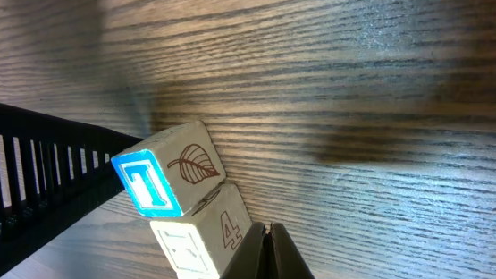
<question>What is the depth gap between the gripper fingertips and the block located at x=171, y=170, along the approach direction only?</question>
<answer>23 millimeters</answer>
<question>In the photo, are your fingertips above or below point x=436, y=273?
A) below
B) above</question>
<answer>B</answer>
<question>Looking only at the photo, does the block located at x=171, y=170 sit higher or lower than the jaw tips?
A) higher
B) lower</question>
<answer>A</answer>
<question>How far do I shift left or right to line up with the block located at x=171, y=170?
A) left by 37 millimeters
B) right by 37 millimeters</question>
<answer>A</answer>
